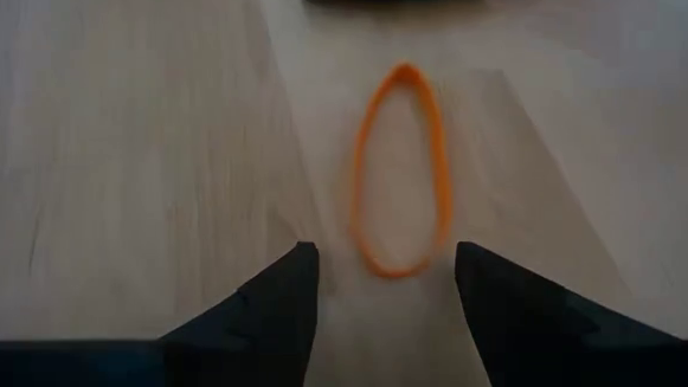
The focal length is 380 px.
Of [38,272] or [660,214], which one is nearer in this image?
[38,272]

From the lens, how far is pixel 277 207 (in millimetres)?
110

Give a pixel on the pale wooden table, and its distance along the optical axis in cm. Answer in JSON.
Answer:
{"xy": [130, 152], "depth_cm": 11.3}

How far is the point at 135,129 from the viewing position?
11.6cm

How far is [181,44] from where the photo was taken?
5.18 inches

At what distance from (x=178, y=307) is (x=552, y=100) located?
0.454 ft

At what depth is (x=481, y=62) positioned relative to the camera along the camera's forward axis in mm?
142

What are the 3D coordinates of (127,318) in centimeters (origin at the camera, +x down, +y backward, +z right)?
(2.9, -8.9, -5.0)

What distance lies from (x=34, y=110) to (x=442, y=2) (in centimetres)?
14.8

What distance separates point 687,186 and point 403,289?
10.8 cm

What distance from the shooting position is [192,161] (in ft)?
0.37

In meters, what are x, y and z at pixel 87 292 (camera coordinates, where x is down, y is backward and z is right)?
(0.024, -0.094, -0.062)

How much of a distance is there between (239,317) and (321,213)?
0.05m

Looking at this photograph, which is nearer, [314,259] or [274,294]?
[274,294]

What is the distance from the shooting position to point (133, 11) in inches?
5.36

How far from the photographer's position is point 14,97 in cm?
11.7

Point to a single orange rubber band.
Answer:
(398, 168)

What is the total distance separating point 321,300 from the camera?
100mm

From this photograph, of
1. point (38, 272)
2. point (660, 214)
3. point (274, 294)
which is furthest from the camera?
point (660, 214)
